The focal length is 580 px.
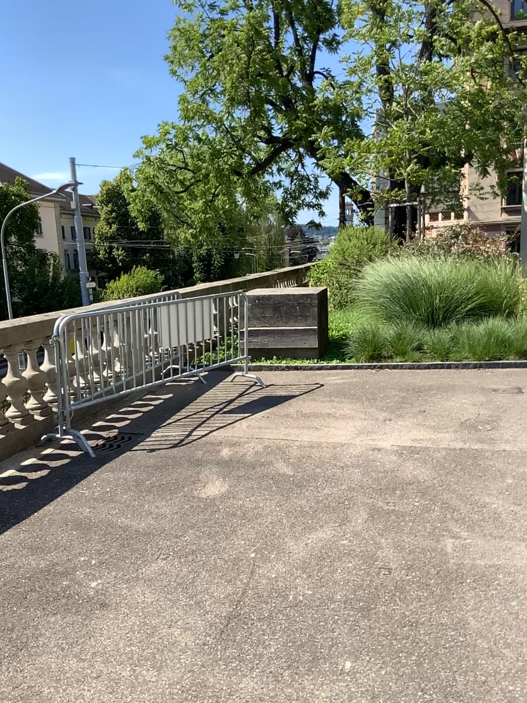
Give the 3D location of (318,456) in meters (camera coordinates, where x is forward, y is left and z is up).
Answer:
(4.34, -0.42, -0.83)

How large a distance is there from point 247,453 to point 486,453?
5.73 feet

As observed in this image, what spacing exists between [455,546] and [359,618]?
30.1 inches

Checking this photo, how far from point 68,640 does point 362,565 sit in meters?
1.35

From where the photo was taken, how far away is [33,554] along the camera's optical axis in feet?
10.4

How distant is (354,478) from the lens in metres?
3.87

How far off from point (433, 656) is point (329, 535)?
1.02m

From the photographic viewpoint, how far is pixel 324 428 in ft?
16.4

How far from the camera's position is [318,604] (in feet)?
8.32

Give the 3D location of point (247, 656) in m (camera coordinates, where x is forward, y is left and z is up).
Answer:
(2.23, 0.06, -1.20)

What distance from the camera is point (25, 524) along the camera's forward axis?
11.6 feet

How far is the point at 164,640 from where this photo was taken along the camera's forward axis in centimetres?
236

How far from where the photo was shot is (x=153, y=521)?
11.4 feet

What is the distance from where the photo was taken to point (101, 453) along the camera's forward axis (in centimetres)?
475

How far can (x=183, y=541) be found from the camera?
3203 millimetres

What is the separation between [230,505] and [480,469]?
1647mm

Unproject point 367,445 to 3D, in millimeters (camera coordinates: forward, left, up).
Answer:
(4465, -807, -773)
